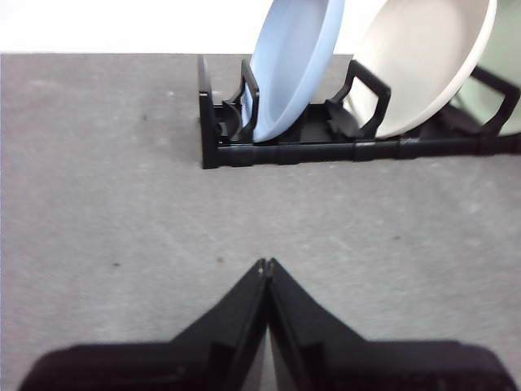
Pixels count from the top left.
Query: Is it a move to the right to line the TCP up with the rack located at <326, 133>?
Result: yes
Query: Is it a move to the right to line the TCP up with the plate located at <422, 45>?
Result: yes
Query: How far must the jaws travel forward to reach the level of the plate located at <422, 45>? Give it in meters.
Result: 0.350
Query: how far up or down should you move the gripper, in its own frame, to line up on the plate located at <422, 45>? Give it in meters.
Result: up by 0.084
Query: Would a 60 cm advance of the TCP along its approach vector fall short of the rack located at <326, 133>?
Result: no
